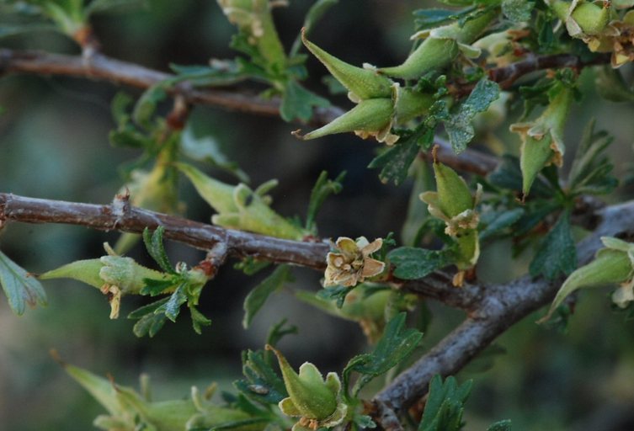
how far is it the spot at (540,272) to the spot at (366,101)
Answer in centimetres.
~4.8 centimeters
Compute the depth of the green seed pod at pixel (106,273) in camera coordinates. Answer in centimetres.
~18.4 centimeters
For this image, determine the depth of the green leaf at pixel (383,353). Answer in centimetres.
~19.0 centimeters
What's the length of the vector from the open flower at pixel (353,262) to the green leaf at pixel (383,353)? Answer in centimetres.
~1.5 centimeters
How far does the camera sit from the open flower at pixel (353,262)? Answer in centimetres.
~18.5 centimeters
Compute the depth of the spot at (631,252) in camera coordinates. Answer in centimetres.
~18.7 centimeters
